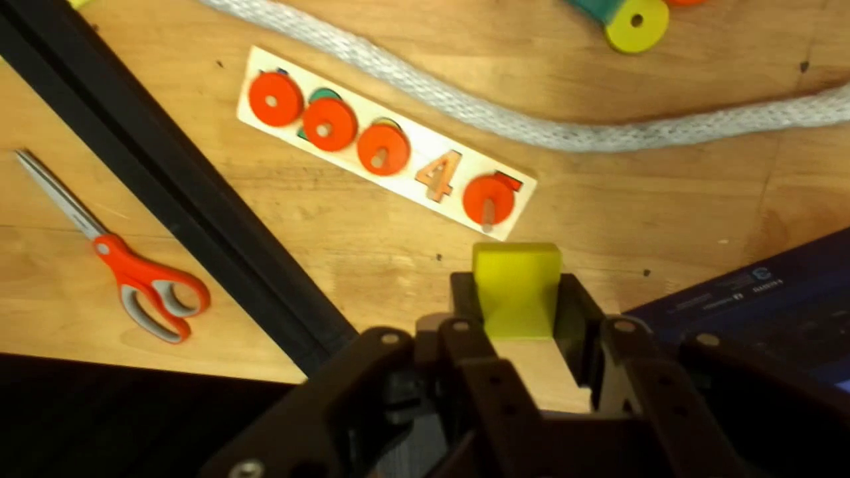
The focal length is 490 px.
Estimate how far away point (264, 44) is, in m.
0.336
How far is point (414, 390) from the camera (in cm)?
11.8
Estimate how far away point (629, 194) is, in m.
0.346
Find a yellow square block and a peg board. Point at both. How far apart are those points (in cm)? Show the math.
Yellow square block: pixel (518, 285), depth ≈ 16.3 cm
Peg board: pixel (428, 156), depth ≈ 34.5 cm
Offset in the image plane ≈ 8.1 cm
Depth offset = 34.5 - 16.3 = 18.2 cm
Distance = √(offset in the image plane² + depth offset²) = √(8.1² + 18.2²) = 19.9 cm
